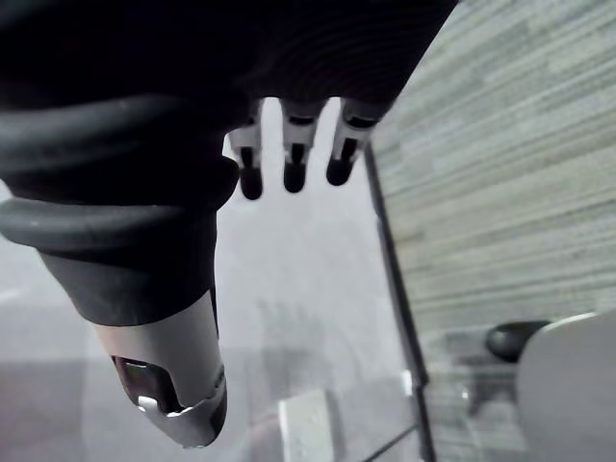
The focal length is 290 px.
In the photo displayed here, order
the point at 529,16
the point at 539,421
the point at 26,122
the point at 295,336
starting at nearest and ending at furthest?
the point at 26,122, the point at 539,421, the point at 295,336, the point at 529,16

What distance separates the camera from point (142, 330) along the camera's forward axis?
66mm

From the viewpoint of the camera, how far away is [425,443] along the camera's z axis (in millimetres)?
493

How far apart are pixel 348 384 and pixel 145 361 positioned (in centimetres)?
39.5

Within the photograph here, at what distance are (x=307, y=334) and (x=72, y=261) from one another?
350 mm

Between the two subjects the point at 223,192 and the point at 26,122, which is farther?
the point at 223,192

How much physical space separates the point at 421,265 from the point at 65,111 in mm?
579

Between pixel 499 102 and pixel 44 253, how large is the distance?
26.30 inches

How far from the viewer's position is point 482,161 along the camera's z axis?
1.708 ft

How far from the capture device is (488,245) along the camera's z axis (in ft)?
1.61

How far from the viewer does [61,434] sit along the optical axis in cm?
18.9

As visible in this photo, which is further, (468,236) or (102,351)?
(468,236)

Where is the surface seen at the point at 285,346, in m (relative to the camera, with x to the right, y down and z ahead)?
(-0.018, 0.126, 0.346)

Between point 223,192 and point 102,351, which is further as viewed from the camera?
point 102,351

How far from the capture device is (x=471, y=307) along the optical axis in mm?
491

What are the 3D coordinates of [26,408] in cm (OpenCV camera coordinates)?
(-17.4, 10.6, 18.0)

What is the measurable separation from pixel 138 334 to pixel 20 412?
199mm

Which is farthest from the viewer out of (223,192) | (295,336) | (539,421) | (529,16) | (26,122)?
(529,16)

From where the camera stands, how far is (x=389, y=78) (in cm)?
6.8

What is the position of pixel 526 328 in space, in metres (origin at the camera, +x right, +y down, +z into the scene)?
(0.343, 0.132, 0.438)

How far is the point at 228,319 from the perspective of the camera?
302 millimetres

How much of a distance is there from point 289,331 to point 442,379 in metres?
0.32

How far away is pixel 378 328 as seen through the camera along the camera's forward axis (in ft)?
1.66
